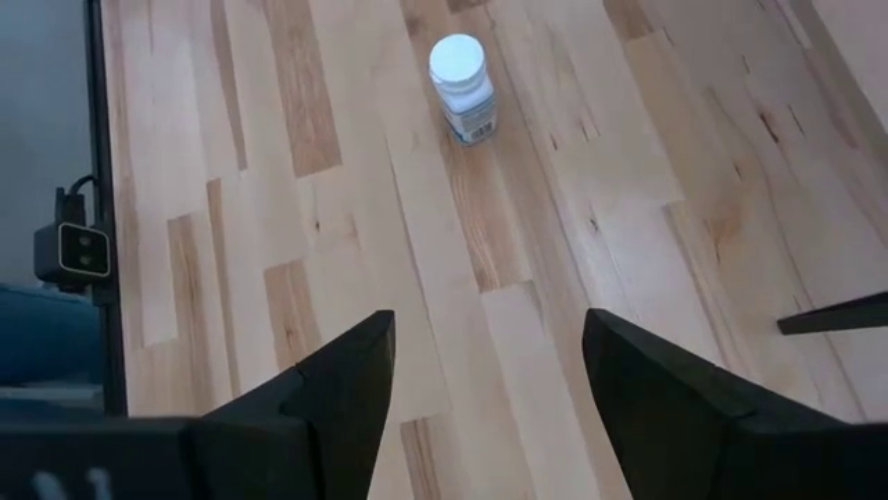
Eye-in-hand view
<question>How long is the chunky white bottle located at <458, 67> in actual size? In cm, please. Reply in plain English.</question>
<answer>Estimated 8.8 cm.</answer>
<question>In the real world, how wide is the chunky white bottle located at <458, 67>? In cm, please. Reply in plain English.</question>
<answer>My estimate is 3.9 cm.</answer>
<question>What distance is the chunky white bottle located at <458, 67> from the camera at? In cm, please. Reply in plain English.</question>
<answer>I'd say 31.8 cm.</answer>
